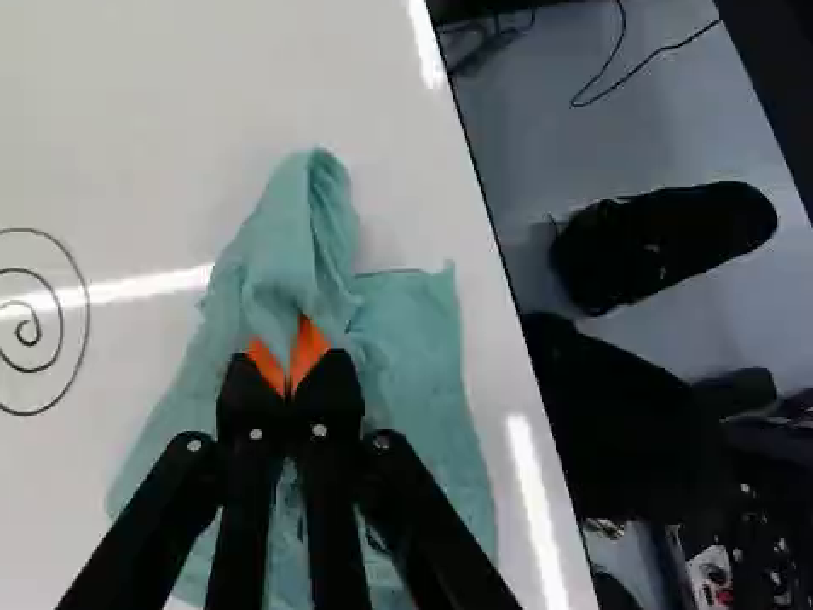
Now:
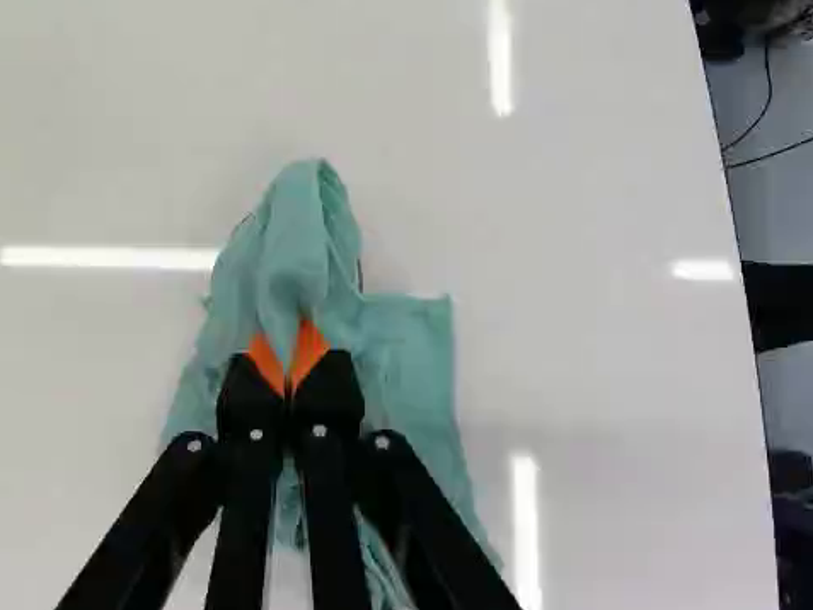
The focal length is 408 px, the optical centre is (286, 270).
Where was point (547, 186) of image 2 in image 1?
[273, 167]
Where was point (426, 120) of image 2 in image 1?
[139, 121]
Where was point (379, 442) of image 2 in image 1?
on the gripper
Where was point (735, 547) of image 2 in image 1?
[528, 517]
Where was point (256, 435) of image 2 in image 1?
on the gripper
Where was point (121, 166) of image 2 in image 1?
out of view
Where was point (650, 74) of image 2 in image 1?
[371, 29]
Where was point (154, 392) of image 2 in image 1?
out of view
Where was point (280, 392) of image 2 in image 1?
on the gripper
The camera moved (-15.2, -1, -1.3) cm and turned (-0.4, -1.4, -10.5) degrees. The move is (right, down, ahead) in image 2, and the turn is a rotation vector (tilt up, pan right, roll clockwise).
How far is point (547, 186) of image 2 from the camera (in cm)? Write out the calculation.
In image 1: (273, 167)
Lens distortion: small
With the camera's turn undone = (273, 167) rotated by (0.4, 1.4, 10.5) degrees = (302, 164)
Shift in x = 302 − 547 = -245 px
Pixels from centre = 302 − 286 = 16 px
Depth = (focal length × move right − pixels from centre × move ahead) ÷ shift = (408 × (-15.2) − 16 × (-1.3)) ÷ (-245) = (-6201.6 − (-20.8)) ÷ (-245) = -6180.8 ÷ (-245) = 25.2 cm
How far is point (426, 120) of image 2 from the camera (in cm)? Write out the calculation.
In image 1: (139, 121)
Lens distortion: small
With the camera's turn undone = (139, 121) rotated by (0.4, 1.4, 10.5) degrees = (179, 96)
Shift in x = 179 − 426 = -247 px
Pixels from centre = 179 − 286 = -107 px
Depth = (focal length × move right − pixels from centre × move ahead) ÷ shift = (408 × (-15.2) − (-107) × (-1.3)) ÷ (-247) = (-6201.6 − 139.1) ÷ (-247) = -6340.7 ÷ (-247) = 25.7 cm
